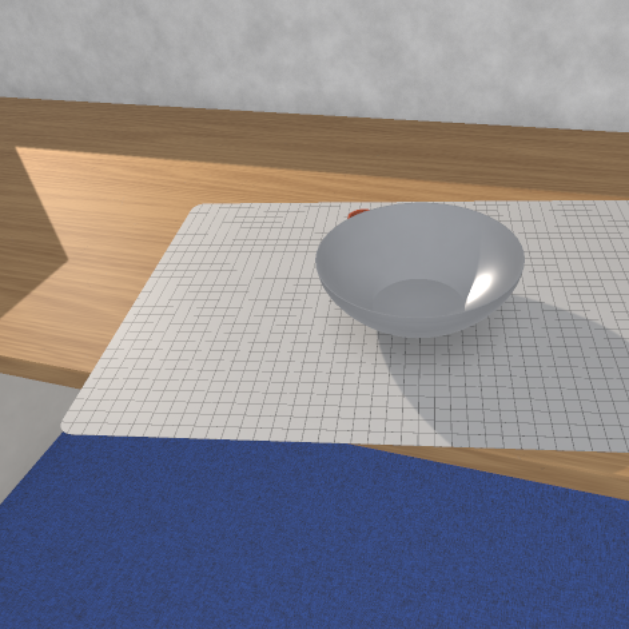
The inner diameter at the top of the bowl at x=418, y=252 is 21.0 cm.
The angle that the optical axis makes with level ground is 38 deg.
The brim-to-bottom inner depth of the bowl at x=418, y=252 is 6.9 cm.
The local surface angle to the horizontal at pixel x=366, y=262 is 44 deg.
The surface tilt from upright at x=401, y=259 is 49 deg.
